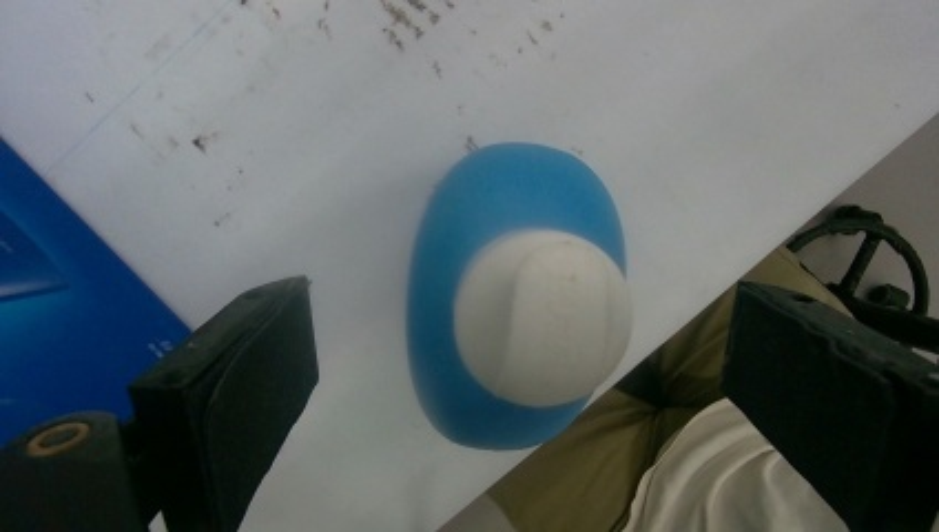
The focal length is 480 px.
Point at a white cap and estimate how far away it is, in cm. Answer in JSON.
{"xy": [543, 320], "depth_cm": 7.8}
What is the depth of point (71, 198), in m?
0.254
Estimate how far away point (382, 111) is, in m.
0.259
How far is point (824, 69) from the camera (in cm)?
27.2
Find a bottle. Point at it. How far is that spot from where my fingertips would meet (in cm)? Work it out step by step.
Where the fingertips would meet: pixel (510, 298), depth: about 11.4 cm
Bottle: pixel (488, 238), depth: about 9.2 cm
Forward = object depth - fingertip depth = 9.2 - 11.4 = -2.2 cm
Right of the fingertips: about -0.6 cm
Down from the fingertips: about -1.3 cm
Distance = sqrt(forward^2 + right^2 + down^2) = sqrt((-2.2)^2 + (-0.6)^2 + (-1.3)^2) = 2.6 cm
